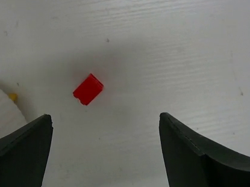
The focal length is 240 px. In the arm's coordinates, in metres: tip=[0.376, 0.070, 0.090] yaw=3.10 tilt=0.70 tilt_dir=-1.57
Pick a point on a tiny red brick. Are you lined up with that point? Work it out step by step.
Tiny red brick: pixel (88, 89)
Where the gripper would land if it went straight down: (110, 98)
Offset right in the image ≈ -0.017 m
Offset up in the image ≈ 0.010 m
Image right, in the arm's axes = (cos(yaw), sin(yaw)) = (cos(3.10), sin(3.10)) = (-0.999, 0.042)
Image up, in the arm's axes = (-sin(yaw), cos(yaw)) = (-0.042, -0.999)
Move = offset right × image right + offset up × image up = -0.017 × (-0.999, 0.042) + 0.010 × (-0.042, -0.999) = (0.017, -0.011) m
Target = tip + move = (0.376, 0.070) + (0.017, -0.011) = (0.393, 0.059) m
Distance to move = √(0.017² + (-0.011)²) = 0.02025 m
Lined up (within 0.02 m)? 0.02025 ≥ 0.02, so no
